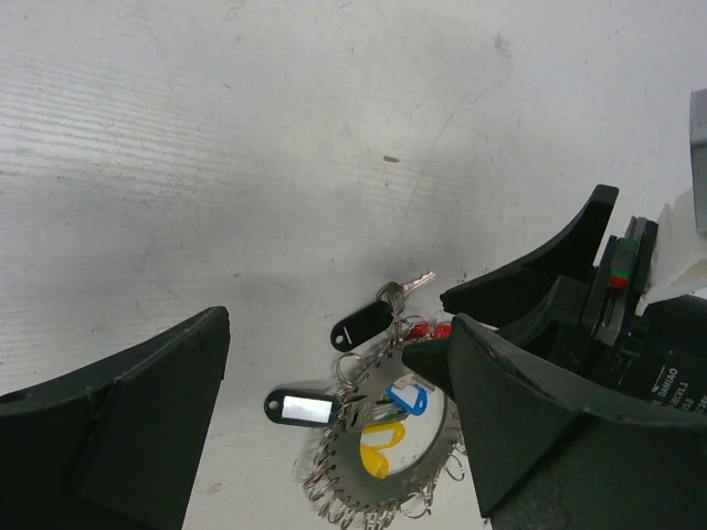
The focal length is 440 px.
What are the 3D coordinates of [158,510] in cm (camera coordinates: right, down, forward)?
(-4.4, 5.5, 9.8)

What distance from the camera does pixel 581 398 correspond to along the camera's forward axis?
0.076m

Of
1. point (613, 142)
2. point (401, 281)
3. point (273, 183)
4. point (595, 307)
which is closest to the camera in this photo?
point (595, 307)

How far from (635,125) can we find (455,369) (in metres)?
0.422

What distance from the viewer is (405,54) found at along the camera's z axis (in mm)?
274

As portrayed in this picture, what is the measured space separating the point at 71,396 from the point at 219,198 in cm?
16.8

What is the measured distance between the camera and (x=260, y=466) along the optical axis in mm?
271

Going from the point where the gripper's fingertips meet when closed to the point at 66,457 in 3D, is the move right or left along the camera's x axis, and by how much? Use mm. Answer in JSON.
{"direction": "left", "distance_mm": 39}

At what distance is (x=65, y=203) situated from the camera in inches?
7.65

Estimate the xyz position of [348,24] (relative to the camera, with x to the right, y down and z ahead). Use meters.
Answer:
(-0.002, -0.142, 0.250)

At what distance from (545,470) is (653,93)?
0.500 meters

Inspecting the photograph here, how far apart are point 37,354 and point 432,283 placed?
0.790 ft

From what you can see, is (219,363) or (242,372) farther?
(242,372)

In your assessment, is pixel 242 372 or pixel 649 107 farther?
pixel 649 107

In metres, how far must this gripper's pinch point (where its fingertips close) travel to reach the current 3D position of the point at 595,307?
0.102

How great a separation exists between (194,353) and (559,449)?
9.1 centimetres

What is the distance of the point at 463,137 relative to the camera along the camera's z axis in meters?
0.312

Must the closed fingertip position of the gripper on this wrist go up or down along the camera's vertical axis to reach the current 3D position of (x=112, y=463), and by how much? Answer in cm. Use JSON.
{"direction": "down", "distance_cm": 1.8}

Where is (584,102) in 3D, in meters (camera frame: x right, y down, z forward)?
(0.205, -0.148, 0.378)

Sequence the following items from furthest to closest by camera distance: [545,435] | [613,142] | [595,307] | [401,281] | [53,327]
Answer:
1. [613,142]
2. [401,281]
3. [53,327]
4. [595,307]
5. [545,435]

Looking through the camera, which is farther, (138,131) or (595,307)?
(138,131)

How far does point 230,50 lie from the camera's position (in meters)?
0.220

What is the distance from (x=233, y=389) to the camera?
0.829 ft

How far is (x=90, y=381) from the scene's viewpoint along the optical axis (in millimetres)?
83

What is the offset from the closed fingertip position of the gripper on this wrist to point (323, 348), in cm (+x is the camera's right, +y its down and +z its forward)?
(-1.3, 3.3, 13.1)

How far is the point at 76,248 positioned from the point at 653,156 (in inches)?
20.82

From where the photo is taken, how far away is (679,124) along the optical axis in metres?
0.475
